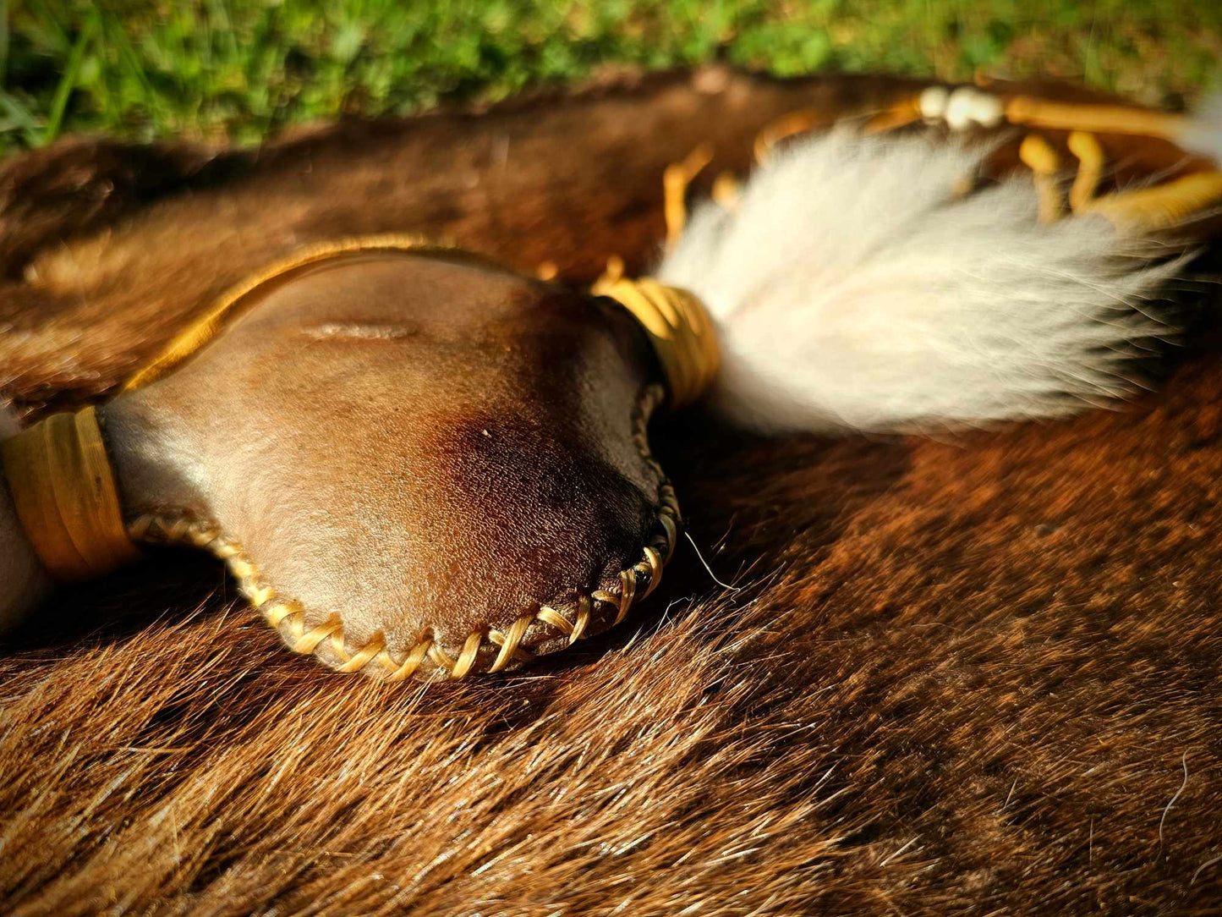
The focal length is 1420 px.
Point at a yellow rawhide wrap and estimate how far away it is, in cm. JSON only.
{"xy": [671, 332], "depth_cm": 24.1}
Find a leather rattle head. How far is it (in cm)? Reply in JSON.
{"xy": [408, 460], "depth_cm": 20.1}
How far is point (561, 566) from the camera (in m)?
0.198
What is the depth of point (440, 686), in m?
0.201
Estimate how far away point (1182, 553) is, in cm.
22.5
